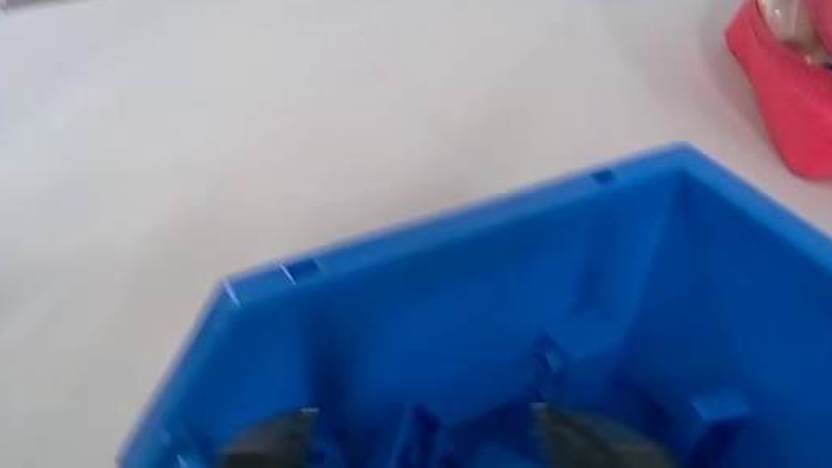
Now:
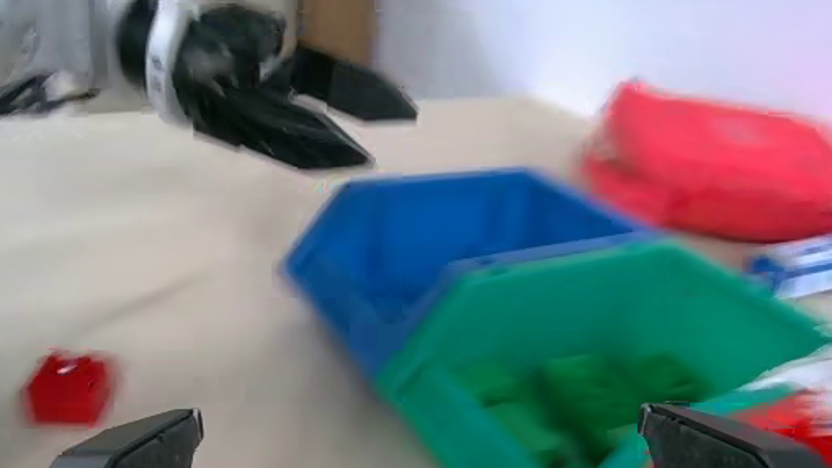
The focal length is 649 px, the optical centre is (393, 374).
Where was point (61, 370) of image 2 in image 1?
out of view
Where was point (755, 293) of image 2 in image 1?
out of view
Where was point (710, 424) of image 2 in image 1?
on the gripper
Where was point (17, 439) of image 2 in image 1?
out of view
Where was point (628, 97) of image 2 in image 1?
out of view
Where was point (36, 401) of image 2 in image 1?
out of view
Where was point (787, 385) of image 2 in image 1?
out of view
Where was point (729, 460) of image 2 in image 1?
on the gripper
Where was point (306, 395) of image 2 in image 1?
out of view
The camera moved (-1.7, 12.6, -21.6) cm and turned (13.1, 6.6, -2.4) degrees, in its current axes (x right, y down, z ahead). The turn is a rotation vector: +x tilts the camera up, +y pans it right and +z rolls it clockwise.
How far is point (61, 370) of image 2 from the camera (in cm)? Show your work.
In image 1: out of view, so can't triangulate
Estimated depth ≈ 28.6 cm
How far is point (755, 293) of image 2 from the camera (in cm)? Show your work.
In image 1: out of view, so can't triangulate
Estimated depth ≈ 30.0 cm
